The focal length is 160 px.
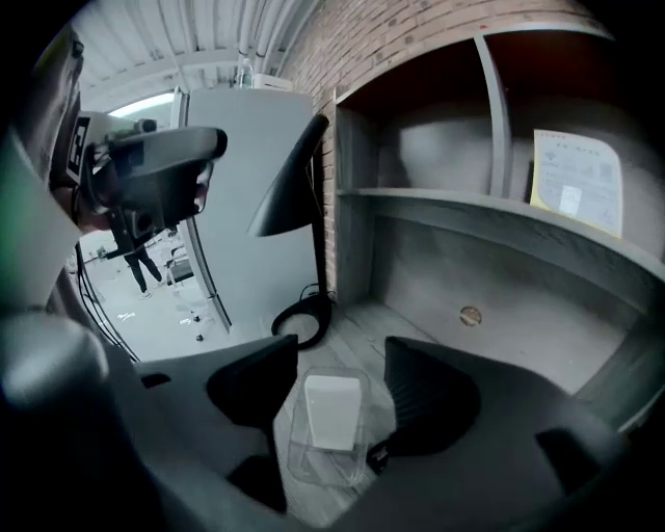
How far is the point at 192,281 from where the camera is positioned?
110.3cm

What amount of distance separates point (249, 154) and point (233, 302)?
63.6cm

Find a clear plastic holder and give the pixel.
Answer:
[324,457]

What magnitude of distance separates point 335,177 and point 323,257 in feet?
1.967

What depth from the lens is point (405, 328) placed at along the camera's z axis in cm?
39.5

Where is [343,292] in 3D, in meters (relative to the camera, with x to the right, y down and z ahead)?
(0.018, 0.095, 0.473)

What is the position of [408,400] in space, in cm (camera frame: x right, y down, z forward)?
(3.8, 7.4, 6.3)

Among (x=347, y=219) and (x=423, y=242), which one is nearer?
(x=423, y=242)

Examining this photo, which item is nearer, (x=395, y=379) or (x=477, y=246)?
(x=395, y=379)

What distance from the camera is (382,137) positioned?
13.70 inches

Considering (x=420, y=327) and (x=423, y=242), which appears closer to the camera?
(x=423, y=242)

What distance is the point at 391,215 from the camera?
0.387 meters

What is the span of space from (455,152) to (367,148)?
8.53 inches

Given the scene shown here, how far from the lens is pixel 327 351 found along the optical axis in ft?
1.087

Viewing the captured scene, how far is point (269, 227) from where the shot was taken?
0.769 ft

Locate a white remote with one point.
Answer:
(334, 408)

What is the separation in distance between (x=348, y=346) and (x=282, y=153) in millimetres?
707

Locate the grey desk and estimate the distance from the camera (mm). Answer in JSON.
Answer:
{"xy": [406, 311], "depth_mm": 418}

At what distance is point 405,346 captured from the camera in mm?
73

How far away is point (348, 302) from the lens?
500 mm
